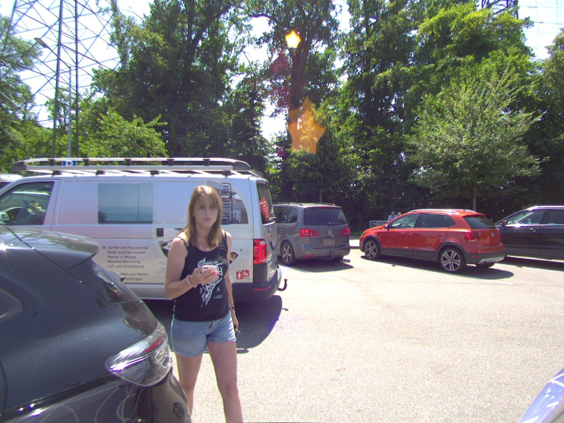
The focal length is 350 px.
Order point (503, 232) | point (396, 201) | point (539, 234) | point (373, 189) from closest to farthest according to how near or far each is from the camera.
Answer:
point (503, 232) → point (539, 234) → point (396, 201) → point (373, 189)

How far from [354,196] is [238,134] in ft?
31.5

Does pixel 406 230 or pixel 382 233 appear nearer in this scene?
pixel 406 230

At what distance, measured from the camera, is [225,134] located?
28.4 meters

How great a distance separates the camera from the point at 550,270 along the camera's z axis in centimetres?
850

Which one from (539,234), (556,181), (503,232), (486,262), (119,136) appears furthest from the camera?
(556,181)

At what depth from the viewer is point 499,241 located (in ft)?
27.4

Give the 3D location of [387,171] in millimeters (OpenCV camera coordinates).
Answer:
(7851, -2901, 26002)

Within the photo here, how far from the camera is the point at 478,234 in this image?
8.03 m

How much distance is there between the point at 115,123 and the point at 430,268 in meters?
17.3

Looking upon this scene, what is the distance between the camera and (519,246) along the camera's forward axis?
9648 mm

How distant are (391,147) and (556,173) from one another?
496 inches

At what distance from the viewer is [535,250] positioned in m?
9.33

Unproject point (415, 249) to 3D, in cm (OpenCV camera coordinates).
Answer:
(349, 95, 913)

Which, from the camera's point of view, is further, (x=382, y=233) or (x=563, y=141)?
(x=563, y=141)

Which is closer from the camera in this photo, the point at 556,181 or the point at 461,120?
the point at 461,120

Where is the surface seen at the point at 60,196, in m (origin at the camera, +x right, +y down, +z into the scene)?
(-3.04, -0.19, 4.79)

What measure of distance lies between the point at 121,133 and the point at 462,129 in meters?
17.1

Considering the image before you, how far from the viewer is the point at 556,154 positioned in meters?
19.8

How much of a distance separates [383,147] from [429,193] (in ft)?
14.5

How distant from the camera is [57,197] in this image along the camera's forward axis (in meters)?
4.72

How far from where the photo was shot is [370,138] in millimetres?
31060

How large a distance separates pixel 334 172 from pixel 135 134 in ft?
34.5
